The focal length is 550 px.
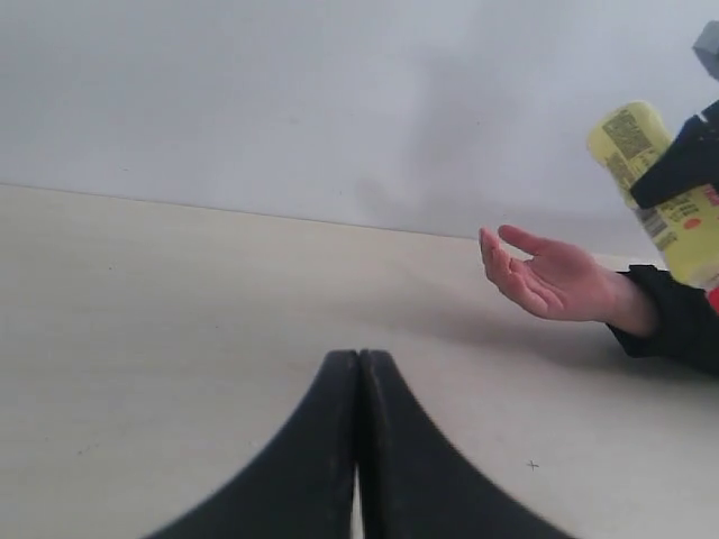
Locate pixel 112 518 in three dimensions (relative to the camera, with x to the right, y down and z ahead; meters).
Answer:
(-0.138, 0.155, 0.316)

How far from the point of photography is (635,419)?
20.29 inches

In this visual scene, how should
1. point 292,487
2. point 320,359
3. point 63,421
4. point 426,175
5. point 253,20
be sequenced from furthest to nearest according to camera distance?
point 426,175
point 253,20
point 320,359
point 63,421
point 292,487

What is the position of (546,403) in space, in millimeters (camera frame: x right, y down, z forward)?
(171, 144, 504)

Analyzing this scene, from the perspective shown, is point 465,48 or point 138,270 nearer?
point 138,270

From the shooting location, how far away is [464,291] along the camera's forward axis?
65.2cm

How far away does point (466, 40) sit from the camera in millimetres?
639

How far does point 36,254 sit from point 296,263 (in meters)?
0.249

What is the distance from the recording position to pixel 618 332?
567mm

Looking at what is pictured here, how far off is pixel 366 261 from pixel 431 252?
0.111m

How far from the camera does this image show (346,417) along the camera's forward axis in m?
0.088

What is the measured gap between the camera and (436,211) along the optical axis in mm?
760

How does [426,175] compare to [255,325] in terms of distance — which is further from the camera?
[426,175]

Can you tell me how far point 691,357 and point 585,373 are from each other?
0.333 feet

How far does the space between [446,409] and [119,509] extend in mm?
255

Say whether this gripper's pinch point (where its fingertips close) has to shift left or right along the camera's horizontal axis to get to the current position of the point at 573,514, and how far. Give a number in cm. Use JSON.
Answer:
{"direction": "right", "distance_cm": 15.3}

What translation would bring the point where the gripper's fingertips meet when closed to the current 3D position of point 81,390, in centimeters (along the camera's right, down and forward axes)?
(-19.4, 7.0, 27.0)

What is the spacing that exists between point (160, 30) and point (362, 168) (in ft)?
0.901

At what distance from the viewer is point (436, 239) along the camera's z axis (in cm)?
76.4

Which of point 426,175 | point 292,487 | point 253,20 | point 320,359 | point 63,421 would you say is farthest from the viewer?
point 426,175

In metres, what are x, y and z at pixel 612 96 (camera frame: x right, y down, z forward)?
(0.327, -0.190, 0.715)

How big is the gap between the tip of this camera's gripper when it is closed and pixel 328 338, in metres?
0.395

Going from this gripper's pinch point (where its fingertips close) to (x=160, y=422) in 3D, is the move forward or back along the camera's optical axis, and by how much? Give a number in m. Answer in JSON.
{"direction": "forward", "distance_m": 0.262}

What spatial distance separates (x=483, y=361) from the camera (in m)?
0.537

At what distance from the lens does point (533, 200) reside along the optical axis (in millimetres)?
782

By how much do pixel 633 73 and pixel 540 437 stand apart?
19.19 inches

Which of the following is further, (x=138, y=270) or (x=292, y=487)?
(x=138, y=270)
